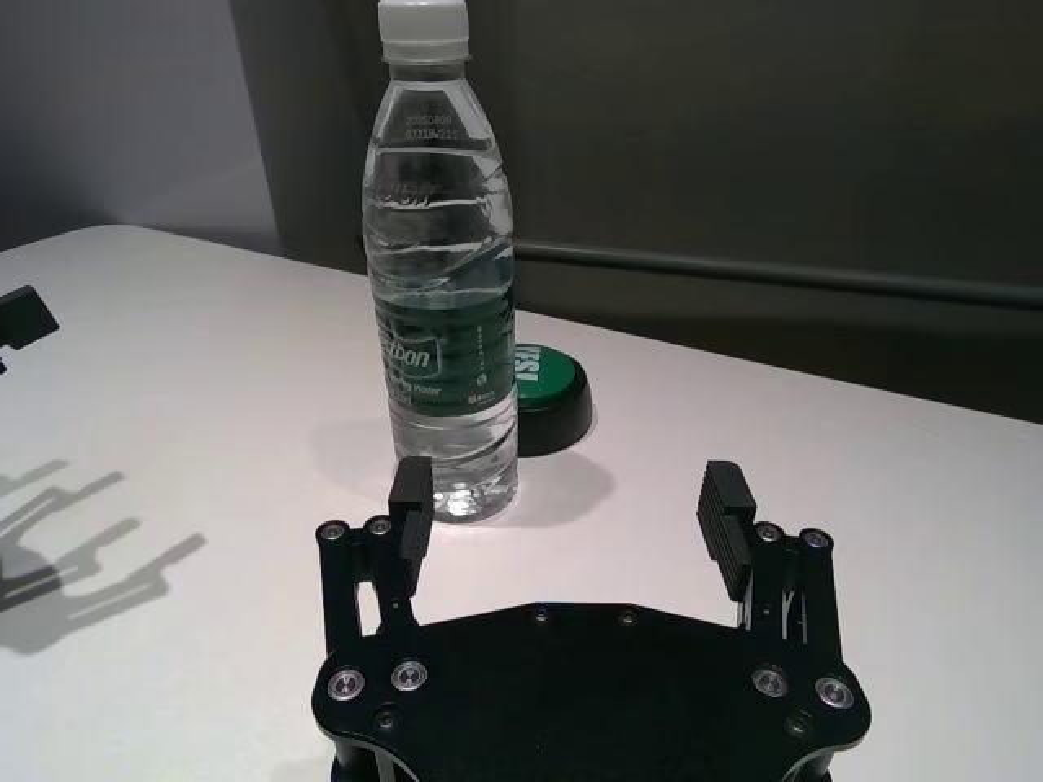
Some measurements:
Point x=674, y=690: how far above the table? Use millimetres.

approx. 140 millimetres

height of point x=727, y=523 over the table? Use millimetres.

approx. 125 millimetres

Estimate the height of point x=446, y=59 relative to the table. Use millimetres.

approx. 212 millimetres

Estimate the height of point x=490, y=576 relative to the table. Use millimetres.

approx. 0 millimetres

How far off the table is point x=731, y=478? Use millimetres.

approx. 127 millimetres

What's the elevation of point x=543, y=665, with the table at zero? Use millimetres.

approx. 140 millimetres

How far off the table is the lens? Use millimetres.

approx. 233 millimetres

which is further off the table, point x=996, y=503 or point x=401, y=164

point x=401, y=164

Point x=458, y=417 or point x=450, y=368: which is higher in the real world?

point x=450, y=368

